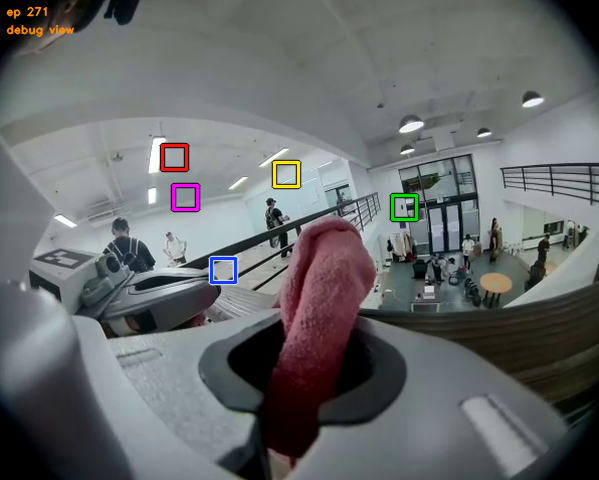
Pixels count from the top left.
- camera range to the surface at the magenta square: 4.9 m.
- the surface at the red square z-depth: 3.2 m.
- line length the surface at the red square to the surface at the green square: 8.5 m.
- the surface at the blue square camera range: 4.5 m.
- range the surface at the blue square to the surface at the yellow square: 4.0 m.
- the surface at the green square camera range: 5.7 m.
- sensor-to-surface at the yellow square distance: 5.4 m.
